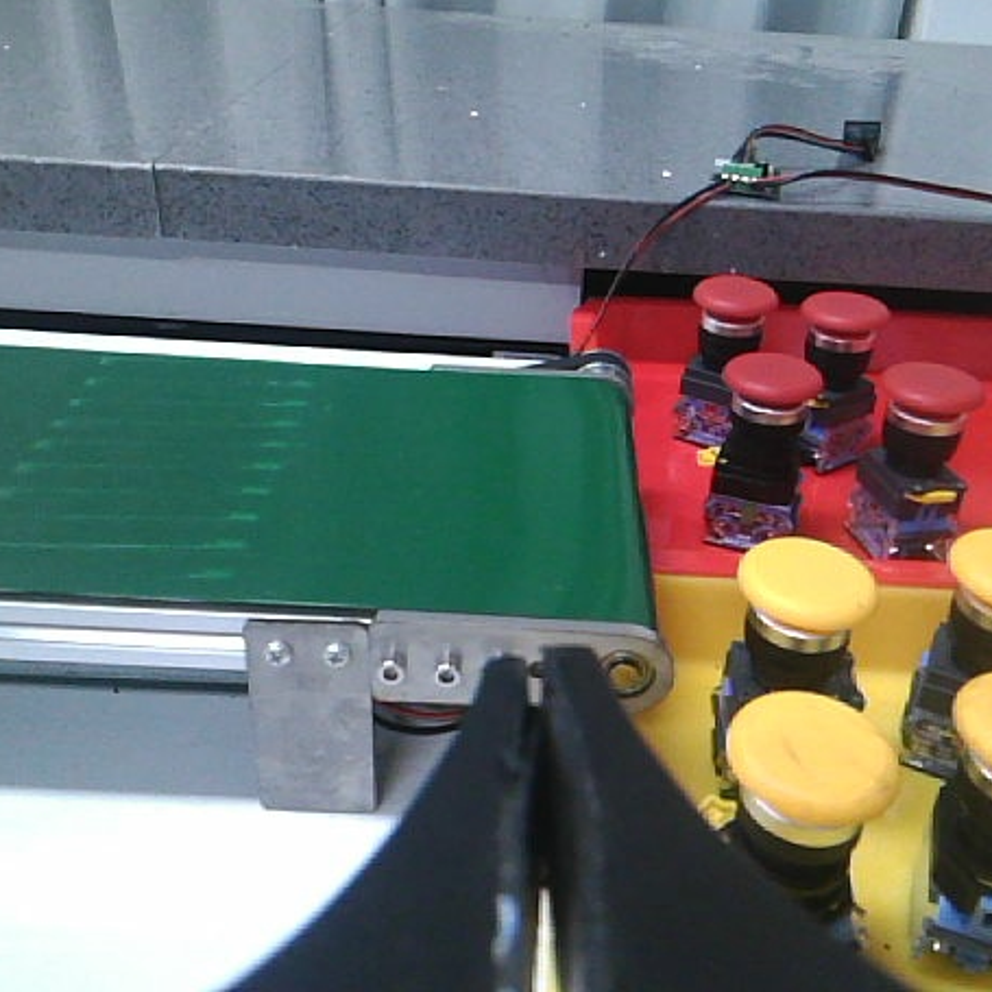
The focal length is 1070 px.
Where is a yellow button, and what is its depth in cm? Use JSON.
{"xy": [803, 583], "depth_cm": 29.4}
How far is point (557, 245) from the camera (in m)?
0.551
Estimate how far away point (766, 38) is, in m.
1.021
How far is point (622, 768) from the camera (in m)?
0.087
